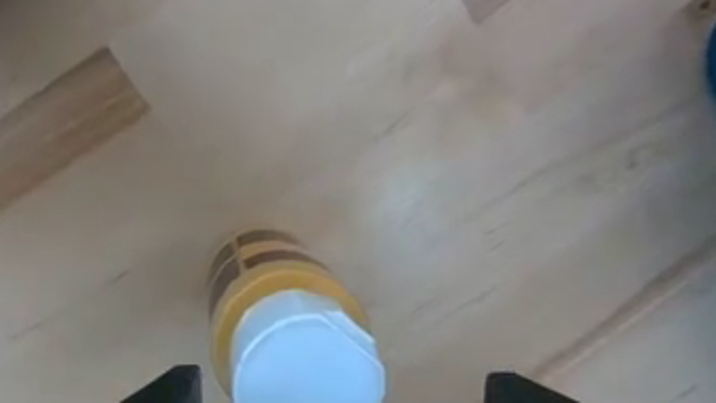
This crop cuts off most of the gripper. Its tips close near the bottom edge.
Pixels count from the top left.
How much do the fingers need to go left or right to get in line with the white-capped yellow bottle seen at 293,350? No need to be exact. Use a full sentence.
The off-center distance of the white-capped yellow bottle seen at 293,350 from the gripper centerline is 8 mm left.
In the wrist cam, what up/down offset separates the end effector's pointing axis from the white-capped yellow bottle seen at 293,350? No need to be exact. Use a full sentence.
In the end effector's frame, the white-capped yellow bottle seen at 293,350's up/down displacement from the approach line is 3 mm up.
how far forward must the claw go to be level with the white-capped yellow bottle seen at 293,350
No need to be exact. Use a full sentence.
Along the gripper's pointing direction, the white-capped yellow bottle seen at 293,350 lies ahead of the fingertips by 11 mm.
